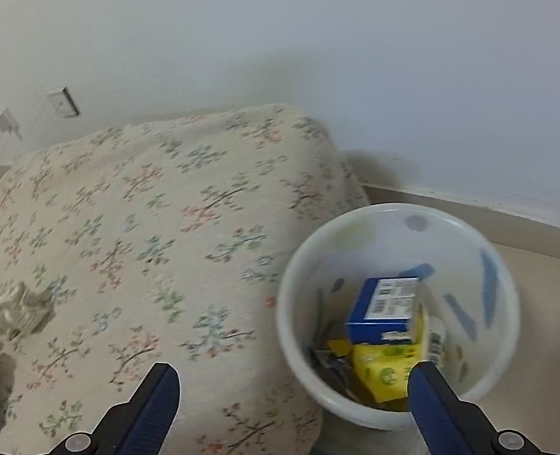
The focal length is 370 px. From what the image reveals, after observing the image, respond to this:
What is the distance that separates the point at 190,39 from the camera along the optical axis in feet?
1.78

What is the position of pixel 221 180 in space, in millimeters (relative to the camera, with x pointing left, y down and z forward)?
(59, -48, 366)

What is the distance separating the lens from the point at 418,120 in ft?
1.67

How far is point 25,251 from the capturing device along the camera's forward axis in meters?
0.39

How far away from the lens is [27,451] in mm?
218

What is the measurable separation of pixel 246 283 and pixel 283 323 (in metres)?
0.04

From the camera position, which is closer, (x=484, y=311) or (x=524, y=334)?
(x=484, y=311)

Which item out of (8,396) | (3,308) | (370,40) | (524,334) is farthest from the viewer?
(524,334)

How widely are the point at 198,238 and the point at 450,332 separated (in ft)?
0.92

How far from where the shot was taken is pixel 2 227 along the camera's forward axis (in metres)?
0.44

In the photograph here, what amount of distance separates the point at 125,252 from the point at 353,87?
0.39 metres

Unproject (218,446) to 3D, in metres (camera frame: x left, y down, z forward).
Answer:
(0.042, 0.142, 0.208)

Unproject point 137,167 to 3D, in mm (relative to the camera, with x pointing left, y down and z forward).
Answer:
(172, -75, 420)

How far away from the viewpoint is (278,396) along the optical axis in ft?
0.81

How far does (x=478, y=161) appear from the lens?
1.681ft

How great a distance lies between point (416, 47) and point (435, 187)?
253 millimetres

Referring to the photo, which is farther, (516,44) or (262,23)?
(262,23)

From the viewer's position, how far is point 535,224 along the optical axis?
0.53 meters

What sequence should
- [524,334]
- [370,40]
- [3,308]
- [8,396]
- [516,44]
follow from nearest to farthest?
[8,396] < [3,308] < [516,44] < [370,40] < [524,334]

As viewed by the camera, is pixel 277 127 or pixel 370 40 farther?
pixel 370 40

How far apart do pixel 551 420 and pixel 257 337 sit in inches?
19.31

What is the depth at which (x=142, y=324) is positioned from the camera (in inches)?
10.99

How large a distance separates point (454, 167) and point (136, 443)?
0.58 meters
